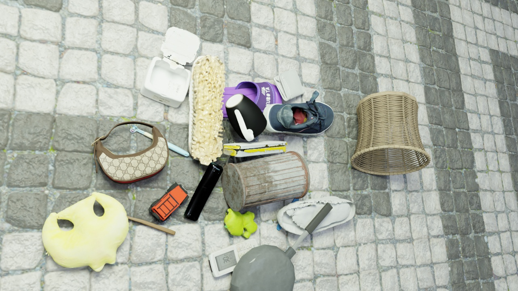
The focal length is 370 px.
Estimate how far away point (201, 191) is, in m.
0.91
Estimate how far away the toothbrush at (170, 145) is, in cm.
91.3
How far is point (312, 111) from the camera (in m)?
0.99
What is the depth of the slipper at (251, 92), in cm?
101.2
